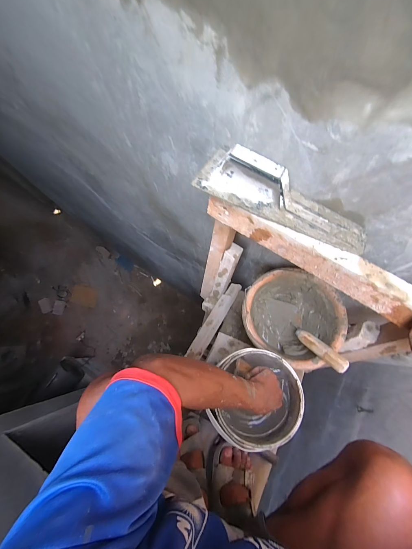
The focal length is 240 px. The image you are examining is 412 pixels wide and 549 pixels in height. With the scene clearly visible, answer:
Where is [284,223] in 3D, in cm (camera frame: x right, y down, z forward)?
(12.8, -8.2, 39.1)

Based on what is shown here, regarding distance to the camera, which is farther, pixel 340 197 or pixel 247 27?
pixel 340 197

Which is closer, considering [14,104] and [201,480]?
[201,480]

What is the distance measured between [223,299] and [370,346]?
42.8cm

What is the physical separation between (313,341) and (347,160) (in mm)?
405

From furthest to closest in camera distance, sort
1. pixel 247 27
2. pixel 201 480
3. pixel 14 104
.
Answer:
pixel 14 104 → pixel 201 480 → pixel 247 27

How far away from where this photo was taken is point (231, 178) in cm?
41.6

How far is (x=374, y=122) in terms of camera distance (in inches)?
10.71

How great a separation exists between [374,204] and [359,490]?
40.5 cm

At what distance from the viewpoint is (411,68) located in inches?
8.63

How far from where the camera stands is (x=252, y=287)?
2.047 ft

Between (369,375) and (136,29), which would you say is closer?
(136,29)

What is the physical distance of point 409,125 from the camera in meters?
0.26

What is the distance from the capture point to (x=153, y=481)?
22.4cm

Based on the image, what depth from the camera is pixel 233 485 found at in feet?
1.81

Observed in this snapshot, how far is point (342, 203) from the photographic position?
0.40m

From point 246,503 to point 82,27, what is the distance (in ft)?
3.19

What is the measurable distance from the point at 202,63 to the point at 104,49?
21.0 centimetres

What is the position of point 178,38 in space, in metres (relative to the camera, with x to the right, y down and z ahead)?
(-0.036, -0.312, 0.328)

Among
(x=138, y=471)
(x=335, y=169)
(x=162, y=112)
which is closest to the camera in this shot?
(x=138, y=471)

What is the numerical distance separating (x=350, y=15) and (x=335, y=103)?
7.5cm

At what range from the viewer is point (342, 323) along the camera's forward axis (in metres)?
0.59

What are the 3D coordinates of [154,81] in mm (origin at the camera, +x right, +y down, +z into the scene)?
(-85, -324, 416)
